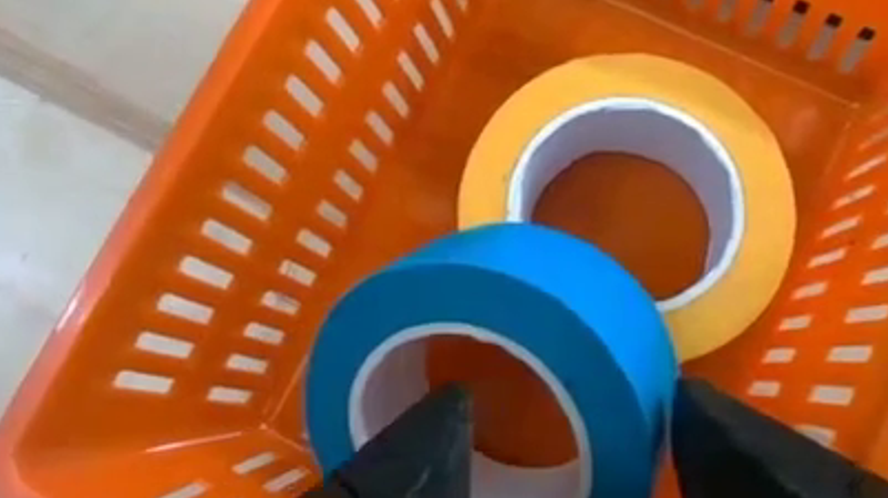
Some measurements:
In the wrist-mounted camera's frame, is an up or a down shift needed to point at the blue tape at x=508, y=284? up
In the wrist-mounted camera's frame, is an up or a down shift needed to point at the yellow tape roll? up
In the wrist-mounted camera's frame, is an up or a down shift needed to point at the orange basket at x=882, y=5? up
Does the orange basket lie on the left-hand or right-hand side of the gripper? right
Would lining up on the yellow tape roll mean heading right? yes
